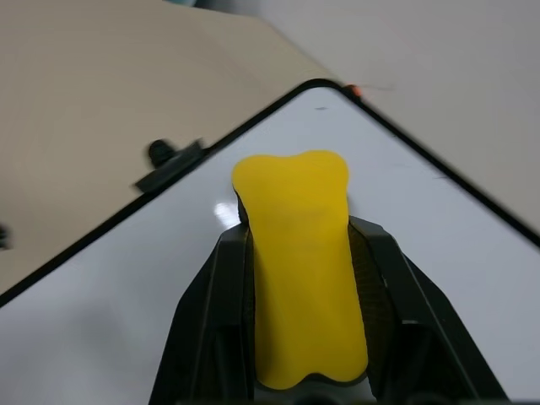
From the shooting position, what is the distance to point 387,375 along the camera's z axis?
0.224ft

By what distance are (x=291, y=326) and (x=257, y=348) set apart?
0.033 ft

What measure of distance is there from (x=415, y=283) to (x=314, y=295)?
0.028 m

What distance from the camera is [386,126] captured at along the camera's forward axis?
4.95 inches

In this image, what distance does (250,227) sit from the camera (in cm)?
9.7

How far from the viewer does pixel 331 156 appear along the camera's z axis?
0.374ft

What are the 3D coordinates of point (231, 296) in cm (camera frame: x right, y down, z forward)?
(-0.7, 1.9, 6.7)

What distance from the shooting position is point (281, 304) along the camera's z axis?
0.289 feet

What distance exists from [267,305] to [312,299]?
0.012 m

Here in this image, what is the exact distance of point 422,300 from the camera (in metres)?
0.065

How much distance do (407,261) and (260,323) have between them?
0.131 ft

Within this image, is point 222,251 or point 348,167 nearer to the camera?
point 222,251

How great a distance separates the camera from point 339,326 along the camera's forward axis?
8.5 centimetres

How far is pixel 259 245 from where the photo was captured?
0.309 feet

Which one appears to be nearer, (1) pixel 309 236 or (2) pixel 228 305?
(2) pixel 228 305

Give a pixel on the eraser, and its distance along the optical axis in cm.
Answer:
(300, 269), 9.2 cm

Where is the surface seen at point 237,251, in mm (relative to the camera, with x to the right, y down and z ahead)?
(-7, 12, 80)
